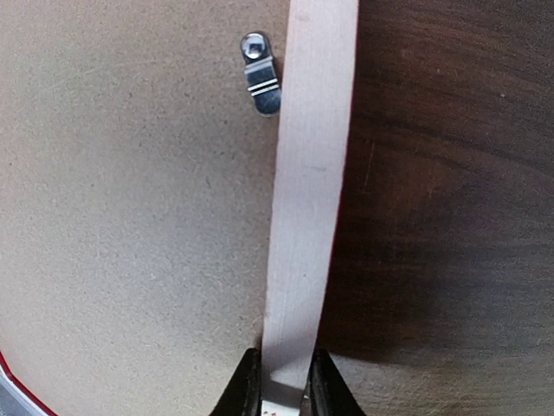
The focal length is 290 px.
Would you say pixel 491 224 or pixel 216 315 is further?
pixel 216 315

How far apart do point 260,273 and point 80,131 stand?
87 millimetres

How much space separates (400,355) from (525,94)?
0.099 metres

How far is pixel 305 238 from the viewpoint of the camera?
6.9cm

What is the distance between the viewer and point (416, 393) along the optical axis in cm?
9.4

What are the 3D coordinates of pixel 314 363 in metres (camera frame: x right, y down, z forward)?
(0.010, 0.049, 0.082)

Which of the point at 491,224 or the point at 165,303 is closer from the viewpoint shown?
the point at 491,224

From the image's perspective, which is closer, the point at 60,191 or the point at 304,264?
the point at 304,264

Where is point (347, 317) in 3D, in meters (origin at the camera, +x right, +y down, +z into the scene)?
(0.022, 0.038, 0.093)

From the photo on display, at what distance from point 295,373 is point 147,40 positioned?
0.381 feet

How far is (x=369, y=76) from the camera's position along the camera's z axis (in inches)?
2.97

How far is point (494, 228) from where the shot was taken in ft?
0.248

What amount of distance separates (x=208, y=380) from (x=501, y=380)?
0.129 m

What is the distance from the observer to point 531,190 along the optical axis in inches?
2.76

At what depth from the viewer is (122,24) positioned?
3.15 inches

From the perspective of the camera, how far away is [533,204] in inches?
2.78

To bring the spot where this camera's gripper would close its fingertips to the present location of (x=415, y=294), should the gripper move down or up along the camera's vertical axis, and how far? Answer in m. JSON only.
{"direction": "up", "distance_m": 0.026}

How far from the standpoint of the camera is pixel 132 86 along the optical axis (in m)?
0.083

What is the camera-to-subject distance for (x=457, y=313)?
0.084 meters

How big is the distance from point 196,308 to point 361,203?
0.221ft

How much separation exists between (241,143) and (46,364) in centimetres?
22.6

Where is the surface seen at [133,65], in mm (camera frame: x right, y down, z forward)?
(-49, -47, 82)

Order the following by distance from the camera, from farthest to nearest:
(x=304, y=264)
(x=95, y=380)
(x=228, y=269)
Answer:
(x=95, y=380)
(x=228, y=269)
(x=304, y=264)

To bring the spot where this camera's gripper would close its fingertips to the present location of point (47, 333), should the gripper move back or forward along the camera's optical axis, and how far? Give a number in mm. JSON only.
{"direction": "forward", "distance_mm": 44}

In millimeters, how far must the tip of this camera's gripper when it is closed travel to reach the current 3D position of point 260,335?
13

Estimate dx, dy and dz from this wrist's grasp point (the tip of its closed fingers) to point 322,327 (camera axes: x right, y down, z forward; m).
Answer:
(0.013, -0.013, 0.003)

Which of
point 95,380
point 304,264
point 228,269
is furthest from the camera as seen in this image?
point 95,380
